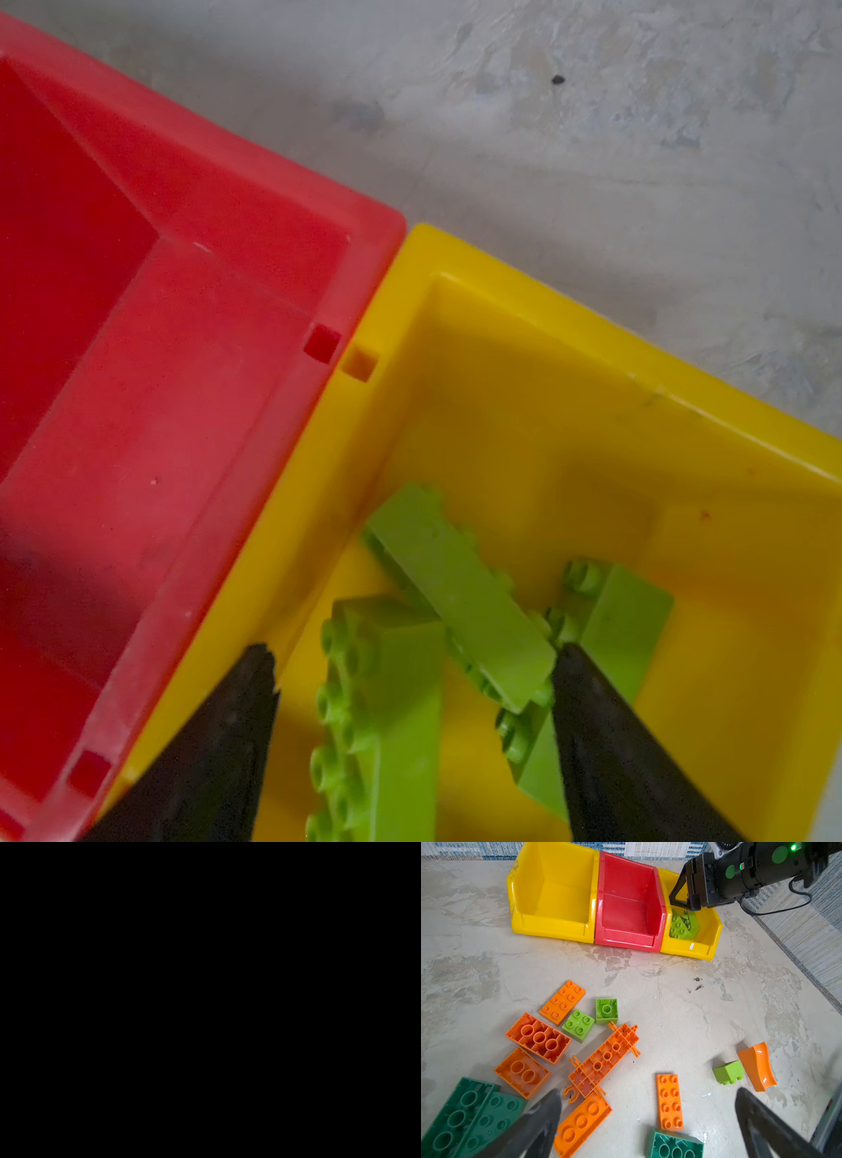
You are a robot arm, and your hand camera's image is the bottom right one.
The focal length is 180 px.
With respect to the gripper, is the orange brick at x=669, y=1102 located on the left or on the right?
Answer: Right.
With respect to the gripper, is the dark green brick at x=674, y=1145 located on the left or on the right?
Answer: Right.
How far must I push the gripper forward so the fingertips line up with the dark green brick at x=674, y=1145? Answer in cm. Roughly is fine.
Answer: 5 centimetres.
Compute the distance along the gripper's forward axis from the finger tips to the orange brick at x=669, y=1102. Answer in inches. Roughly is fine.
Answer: 4 inches.
